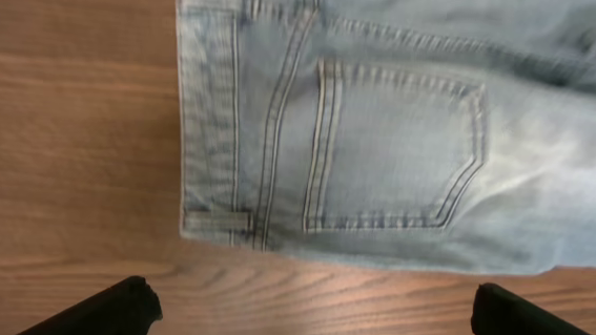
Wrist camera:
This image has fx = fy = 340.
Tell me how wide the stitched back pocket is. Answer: 137 millimetres
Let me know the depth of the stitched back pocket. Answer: 268 millimetres
